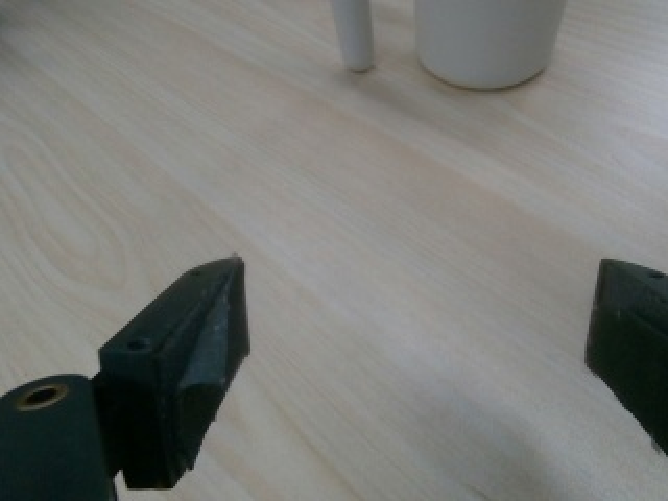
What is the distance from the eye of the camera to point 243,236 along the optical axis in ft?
0.627

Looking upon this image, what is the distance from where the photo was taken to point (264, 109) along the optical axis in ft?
0.777

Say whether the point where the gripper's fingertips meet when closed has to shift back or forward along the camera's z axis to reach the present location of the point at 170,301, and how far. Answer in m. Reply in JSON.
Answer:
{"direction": "back", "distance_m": 0.030}

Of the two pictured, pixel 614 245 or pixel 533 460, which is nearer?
pixel 533 460

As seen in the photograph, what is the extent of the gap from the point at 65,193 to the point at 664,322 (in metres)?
0.240

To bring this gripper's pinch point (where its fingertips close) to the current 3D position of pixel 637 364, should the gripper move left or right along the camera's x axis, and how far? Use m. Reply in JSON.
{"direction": "right", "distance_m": 0.036}

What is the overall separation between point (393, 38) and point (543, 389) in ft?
0.676

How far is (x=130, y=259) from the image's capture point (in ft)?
0.634

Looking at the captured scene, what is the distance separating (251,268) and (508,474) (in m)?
0.114

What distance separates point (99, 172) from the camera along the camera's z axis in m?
0.229

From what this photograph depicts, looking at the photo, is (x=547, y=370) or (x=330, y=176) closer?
(x=547, y=370)

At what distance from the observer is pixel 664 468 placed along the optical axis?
0.119 metres

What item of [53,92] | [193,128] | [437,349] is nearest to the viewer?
[437,349]

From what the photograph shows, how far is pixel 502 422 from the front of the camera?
13.3 cm

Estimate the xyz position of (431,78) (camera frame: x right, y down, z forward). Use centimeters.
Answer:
(5.0, -8.9, 23.1)

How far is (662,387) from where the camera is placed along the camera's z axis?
0.072 metres

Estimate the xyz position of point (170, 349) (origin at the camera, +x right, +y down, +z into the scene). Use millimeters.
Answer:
(-24, 15, 69)

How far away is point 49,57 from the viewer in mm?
300

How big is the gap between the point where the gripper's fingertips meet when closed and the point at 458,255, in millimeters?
65

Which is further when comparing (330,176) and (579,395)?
(330,176)

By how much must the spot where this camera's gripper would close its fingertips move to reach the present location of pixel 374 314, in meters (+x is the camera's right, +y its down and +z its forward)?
(-0.004, 0.016, 0.050)

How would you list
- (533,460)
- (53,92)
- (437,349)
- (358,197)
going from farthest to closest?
(53,92) → (358,197) → (437,349) → (533,460)

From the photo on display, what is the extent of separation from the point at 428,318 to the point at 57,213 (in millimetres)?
173

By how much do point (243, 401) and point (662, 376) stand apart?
0.393ft

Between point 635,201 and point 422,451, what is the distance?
0.128 m

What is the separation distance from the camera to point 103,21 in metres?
0.316

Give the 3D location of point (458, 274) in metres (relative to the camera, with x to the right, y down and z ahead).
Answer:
(0.046, 0.009, 0.164)
